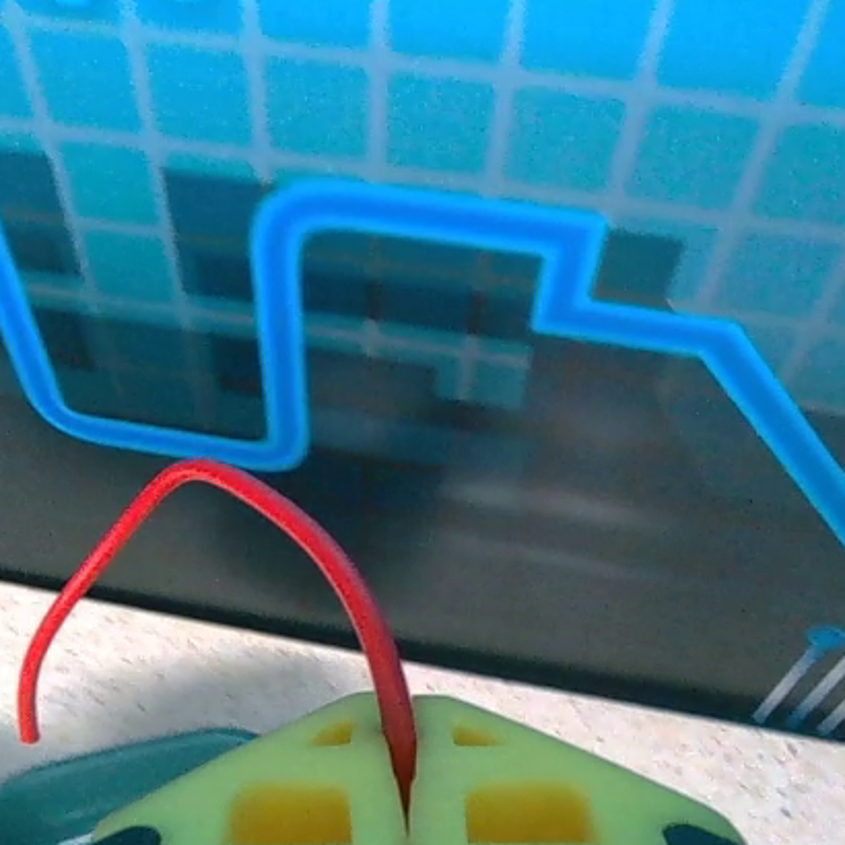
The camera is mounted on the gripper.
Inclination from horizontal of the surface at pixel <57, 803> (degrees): 83°
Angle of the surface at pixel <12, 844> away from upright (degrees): 9°
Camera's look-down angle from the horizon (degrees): 47°
